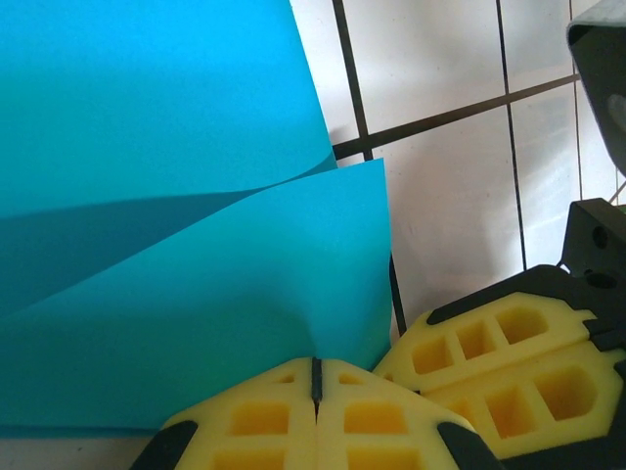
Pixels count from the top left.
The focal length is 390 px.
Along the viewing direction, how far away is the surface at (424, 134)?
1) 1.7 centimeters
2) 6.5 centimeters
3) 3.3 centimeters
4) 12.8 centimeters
4)
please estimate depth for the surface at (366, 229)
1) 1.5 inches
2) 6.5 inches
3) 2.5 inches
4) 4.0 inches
4)
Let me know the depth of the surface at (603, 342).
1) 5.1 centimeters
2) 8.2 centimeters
2)
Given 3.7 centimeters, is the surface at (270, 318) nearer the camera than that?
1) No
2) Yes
1)
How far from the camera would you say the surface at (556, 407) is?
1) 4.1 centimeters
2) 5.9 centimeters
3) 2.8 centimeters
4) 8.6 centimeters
4)
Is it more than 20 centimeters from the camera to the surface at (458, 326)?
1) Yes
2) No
2)
